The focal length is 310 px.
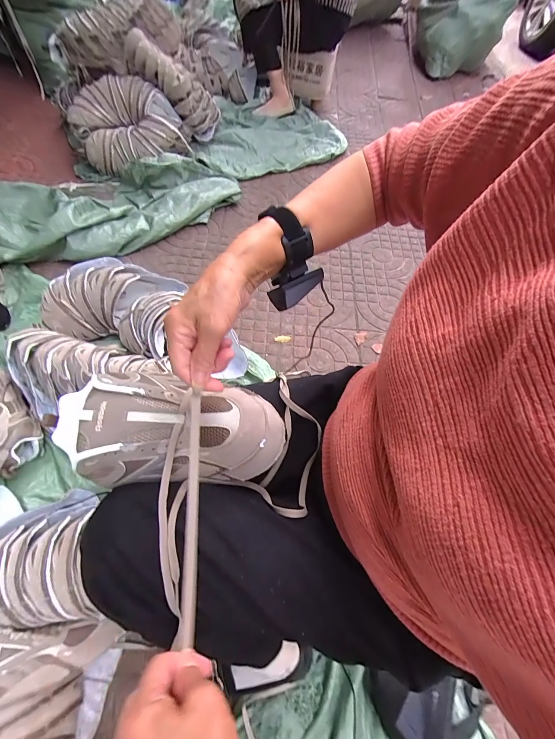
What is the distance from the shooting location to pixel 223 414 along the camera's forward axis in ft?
1.176

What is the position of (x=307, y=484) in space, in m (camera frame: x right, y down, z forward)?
(0.038, 0.148, 0.397)

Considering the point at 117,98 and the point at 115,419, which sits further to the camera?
the point at 117,98

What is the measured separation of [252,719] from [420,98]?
8.694 ft

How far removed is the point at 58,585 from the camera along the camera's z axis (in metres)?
0.486

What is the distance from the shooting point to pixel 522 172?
181 mm

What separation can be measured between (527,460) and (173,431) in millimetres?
318

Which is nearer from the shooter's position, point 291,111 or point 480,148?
point 480,148

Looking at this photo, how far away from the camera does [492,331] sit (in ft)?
0.596

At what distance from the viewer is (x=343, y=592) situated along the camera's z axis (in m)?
0.334

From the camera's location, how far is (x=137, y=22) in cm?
94.0

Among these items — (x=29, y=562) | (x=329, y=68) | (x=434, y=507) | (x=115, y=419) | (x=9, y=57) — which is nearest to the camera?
(x=434, y=507)

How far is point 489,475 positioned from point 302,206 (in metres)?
0.283

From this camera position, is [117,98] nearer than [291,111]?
Yes

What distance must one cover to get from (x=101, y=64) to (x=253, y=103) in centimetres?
79.7

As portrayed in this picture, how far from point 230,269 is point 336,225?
0.137 metres

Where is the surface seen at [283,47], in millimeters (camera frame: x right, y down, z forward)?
(22, -1412, 1349)

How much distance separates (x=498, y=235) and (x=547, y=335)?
3.35 inches

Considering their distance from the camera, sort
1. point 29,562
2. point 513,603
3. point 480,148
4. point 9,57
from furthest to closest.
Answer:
point 9,57 > point 29,562 > point 480,148 > point 513,603

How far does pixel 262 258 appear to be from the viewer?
0.301m

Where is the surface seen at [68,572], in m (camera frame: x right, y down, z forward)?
(-0.329, 0.320, 0.482)

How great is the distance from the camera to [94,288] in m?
0.753

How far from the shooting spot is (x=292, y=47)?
137.0cm
